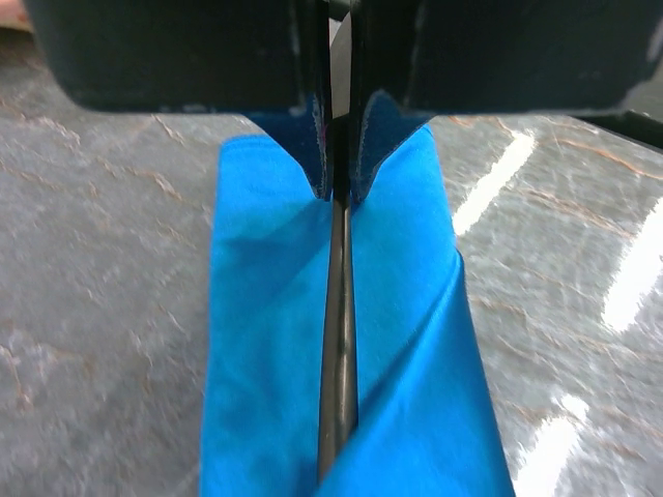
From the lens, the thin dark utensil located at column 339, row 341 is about 4.3 inches away.
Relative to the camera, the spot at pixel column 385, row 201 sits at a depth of 6.3 inches.
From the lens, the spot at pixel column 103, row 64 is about 1.2 inches away.
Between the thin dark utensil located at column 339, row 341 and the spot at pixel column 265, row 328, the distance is 1.5 inches.
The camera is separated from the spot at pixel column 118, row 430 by 4.9 inches.
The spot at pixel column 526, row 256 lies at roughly 6.3 inches from the camera.
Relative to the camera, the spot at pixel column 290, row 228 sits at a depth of 6.2 inches.
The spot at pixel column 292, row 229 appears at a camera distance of 6.2 inches.
